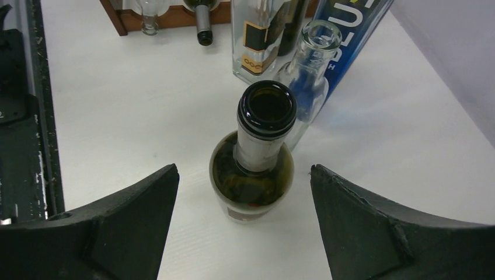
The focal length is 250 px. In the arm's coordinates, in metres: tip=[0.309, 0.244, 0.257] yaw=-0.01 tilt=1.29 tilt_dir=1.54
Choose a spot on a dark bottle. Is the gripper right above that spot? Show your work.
Dark bottle: pixel (203, 26)
Spot straight below the gripper: (239, 187)
Error right in the picture: about -0.063 m
Error up in the picture: about 0.323 m
Picture right, in the arm's axes = (cos(yaw), sin(yaw)) = (cos(-0.01), sin(-0.01)) = (1.000, -0.010)
Picture up, in the arm's axes = (-sin(yaw), cos(yaw)) = (0.010, 1.000)
Move = error right * picture right + error up * picture up = -0.063 * (1.000, -0.010) + 0.323 * (0.010, 1.000) = (-0.060, 0.324) m
Target = tip + move = (0.309, 0.244) + (-0.060, 0.324) = (0.249, 0.568) m
Distance to move = sqrt((-0.060)^2 + 0.324^2) = 0.330 m
Lined up (within 0.02 m)? 0.330 >= 0.02, so no
